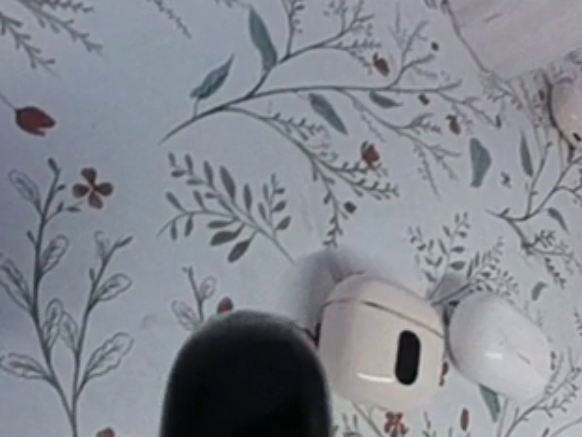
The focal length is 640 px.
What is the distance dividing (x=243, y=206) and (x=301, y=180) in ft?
0.10

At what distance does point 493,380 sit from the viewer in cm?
26.0

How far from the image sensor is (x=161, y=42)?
8.30 inches

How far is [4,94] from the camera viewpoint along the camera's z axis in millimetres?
167

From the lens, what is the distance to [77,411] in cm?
15.7

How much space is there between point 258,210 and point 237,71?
0.175 ft

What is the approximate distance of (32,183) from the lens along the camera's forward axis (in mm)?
166

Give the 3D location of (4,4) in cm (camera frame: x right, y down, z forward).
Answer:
(-8.7, -6.5, 17.4)

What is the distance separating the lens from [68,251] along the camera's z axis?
16.8 centimetres

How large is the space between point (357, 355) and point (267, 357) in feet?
0.44

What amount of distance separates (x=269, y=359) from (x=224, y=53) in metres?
0.17

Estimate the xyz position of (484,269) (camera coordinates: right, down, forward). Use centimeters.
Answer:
(9.5, 2.6, 30.2)

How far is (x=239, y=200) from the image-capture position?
0.701ft

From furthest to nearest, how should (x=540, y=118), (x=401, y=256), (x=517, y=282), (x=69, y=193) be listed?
1. (x=540, y=118)
2. (x=517, y=282)
3. (x=401, y=256)
4. (x=69, y=193)

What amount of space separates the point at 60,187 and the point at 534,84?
1.133 ft

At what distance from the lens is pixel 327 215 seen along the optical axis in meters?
0.24

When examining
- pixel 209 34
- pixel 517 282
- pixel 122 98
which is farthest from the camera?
pixel 517 282

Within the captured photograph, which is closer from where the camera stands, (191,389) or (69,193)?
(191,389)

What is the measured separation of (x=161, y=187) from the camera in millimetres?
195

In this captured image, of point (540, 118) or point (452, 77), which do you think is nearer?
point (452, 77)

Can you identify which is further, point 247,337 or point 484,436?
point 484,436

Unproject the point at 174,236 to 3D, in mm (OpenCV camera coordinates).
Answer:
(-36, 6, 193)

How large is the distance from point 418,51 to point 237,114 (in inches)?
5.42
